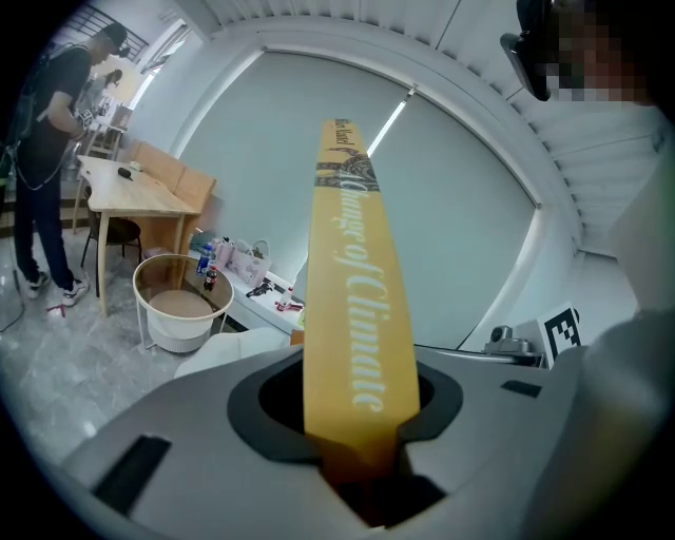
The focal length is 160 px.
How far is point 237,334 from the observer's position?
731mm

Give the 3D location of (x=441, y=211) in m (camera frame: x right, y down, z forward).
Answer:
(0.825, -0.446, 1.105)

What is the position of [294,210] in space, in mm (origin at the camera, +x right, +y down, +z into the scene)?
(-338, -446, 1188)

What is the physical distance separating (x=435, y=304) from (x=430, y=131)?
1.490m

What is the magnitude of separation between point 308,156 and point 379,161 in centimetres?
54.4

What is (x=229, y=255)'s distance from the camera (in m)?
1.094

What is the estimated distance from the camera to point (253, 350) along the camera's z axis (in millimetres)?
718

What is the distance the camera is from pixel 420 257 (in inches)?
47.00

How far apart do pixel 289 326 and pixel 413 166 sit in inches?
60.45

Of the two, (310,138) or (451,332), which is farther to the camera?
(451,332)

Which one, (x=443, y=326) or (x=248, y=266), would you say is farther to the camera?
(x=443, y=326)

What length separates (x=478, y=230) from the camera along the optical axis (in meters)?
1.105

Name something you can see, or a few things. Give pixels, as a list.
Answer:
- wooden desk [137, 195]
- round white basket table [179, 301]
- person [47, 158]

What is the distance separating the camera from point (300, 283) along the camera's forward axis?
1.255 metres

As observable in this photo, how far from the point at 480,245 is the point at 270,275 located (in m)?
1.879

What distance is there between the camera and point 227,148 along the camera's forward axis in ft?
3.429

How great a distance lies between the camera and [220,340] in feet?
2.120
